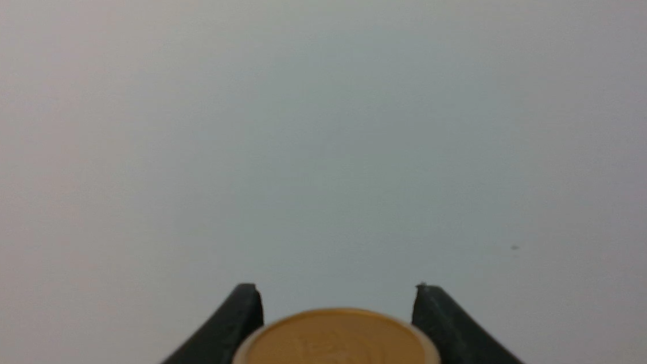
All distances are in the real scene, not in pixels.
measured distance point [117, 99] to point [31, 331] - 0.180 metres
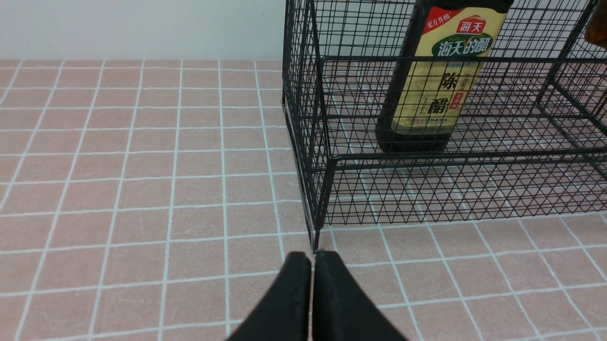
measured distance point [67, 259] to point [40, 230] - 0.043 metres
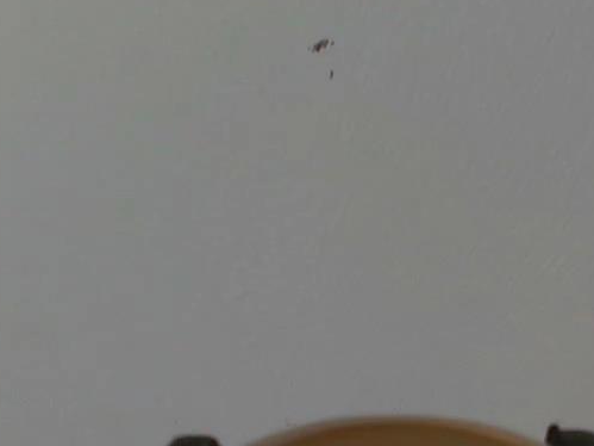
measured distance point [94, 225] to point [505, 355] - 0.128 metres
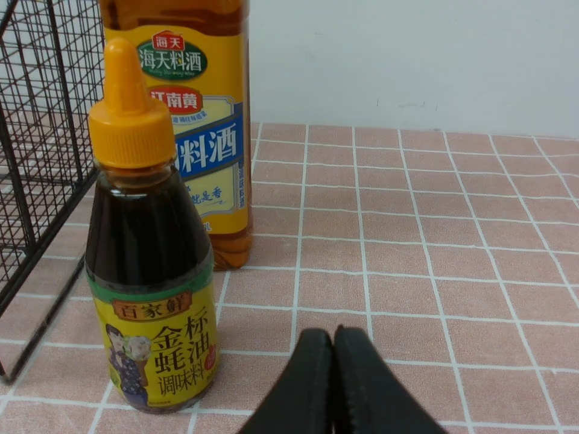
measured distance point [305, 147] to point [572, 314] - 0.290 metres
